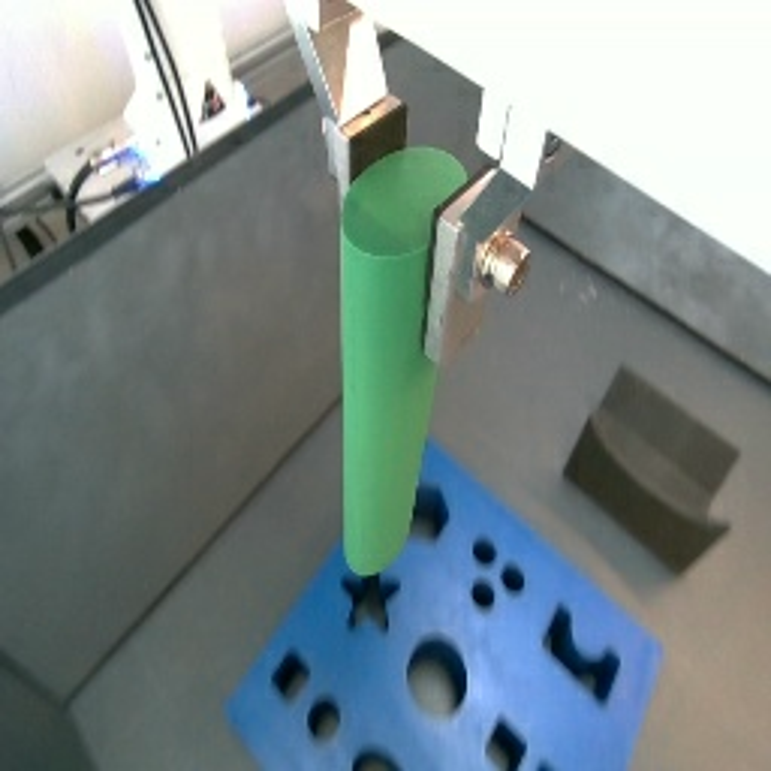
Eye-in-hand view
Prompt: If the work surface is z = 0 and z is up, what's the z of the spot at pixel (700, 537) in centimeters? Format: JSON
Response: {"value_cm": 5.3}

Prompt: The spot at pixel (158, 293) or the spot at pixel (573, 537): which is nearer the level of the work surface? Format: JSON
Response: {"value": "spot at pixel (573, 537)"}

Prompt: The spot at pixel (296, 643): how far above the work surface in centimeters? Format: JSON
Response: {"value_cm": 4.9}

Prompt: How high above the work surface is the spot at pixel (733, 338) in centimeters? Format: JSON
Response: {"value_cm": 1.9}

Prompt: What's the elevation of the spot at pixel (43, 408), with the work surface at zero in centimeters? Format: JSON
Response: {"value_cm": 11.9}

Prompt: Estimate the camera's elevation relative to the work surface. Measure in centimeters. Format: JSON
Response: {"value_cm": 41.2}

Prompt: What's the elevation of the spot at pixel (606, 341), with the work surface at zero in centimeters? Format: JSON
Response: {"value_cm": 0.0}

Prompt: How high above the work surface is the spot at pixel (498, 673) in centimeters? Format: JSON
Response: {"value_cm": 4.9}

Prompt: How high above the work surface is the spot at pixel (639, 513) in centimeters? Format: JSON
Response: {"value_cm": 3.0}

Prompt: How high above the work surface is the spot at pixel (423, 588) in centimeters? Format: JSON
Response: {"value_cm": 4.9}

